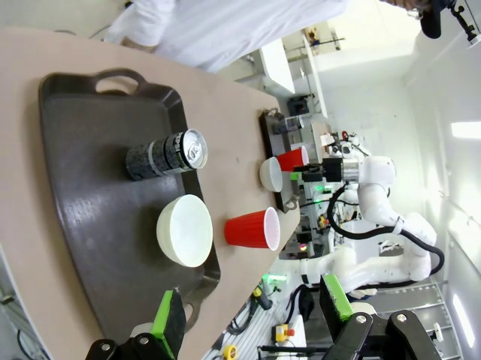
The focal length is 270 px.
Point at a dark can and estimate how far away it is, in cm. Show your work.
Position in the image: (166, 155)
Edges: (161, 139), (170, 174)
Span in the image = sqrt((170 - 161)**2 + (174 - 139)**2) = 36 px
True span ~ 4.8 cm
Depth = focal length * true span / span in the image = 270 * 4.8 / 36 = 36.0 cm
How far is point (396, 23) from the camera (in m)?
3.03
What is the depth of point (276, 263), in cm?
117.2
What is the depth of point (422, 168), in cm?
393.6
